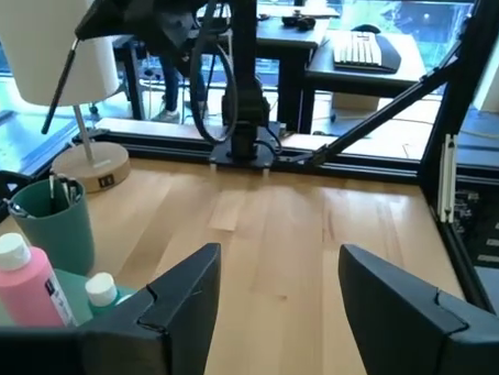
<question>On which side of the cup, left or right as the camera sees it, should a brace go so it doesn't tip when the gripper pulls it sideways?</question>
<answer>Right.</answer>
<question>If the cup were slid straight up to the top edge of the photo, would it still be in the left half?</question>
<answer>Yes.</answer>
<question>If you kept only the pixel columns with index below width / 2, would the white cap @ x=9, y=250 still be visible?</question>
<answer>Yes.</answer>
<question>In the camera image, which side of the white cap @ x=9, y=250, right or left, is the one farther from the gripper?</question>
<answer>Left.</answer>
